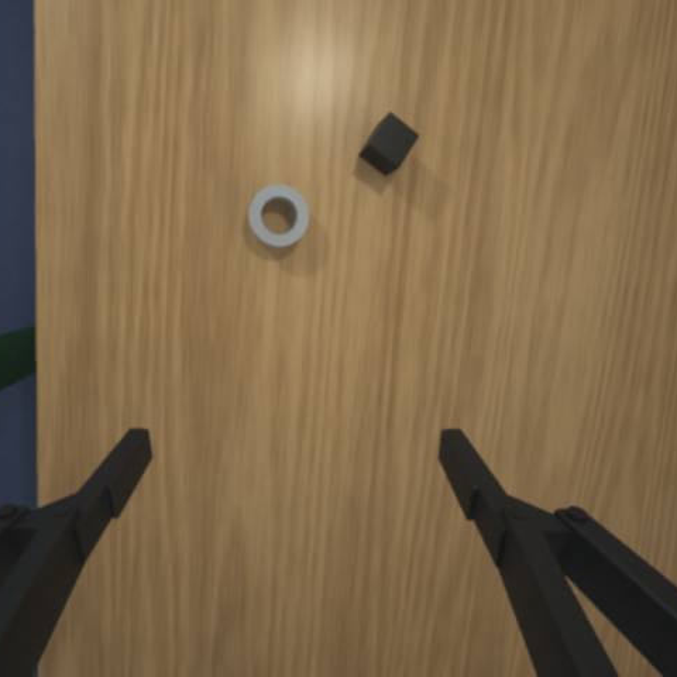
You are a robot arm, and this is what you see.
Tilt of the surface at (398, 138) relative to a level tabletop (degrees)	0
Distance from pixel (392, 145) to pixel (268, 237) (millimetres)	131
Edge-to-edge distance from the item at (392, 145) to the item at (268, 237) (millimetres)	69
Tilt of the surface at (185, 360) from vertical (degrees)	90
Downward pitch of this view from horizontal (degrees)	73
